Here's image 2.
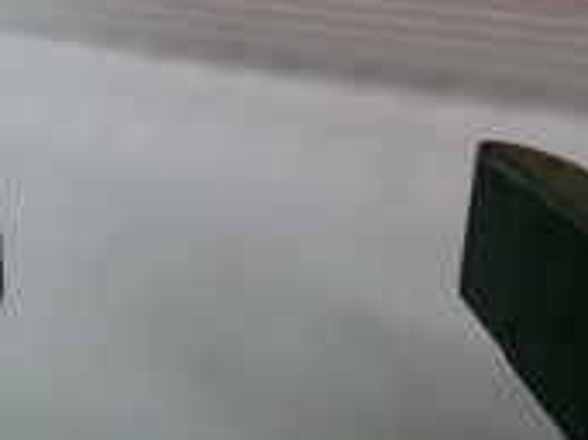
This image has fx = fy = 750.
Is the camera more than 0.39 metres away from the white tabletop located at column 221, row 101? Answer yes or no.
No.
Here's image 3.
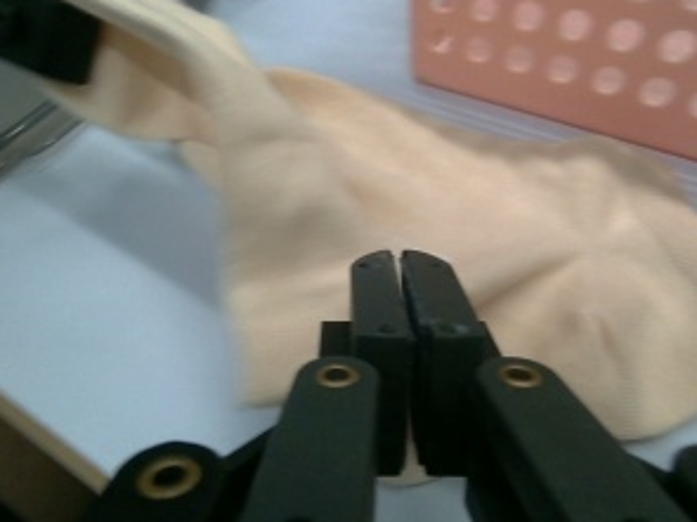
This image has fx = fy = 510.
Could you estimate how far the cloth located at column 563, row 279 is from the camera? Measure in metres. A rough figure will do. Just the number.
0.13
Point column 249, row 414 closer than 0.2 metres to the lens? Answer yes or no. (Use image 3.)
Yes.
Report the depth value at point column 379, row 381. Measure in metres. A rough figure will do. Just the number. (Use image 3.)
0.07
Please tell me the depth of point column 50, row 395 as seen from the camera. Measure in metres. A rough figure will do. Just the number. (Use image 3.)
0.14
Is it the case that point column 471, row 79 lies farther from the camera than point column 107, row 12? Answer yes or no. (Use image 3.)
Yes.
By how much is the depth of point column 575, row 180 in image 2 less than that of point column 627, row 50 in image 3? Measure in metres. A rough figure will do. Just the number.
0.06
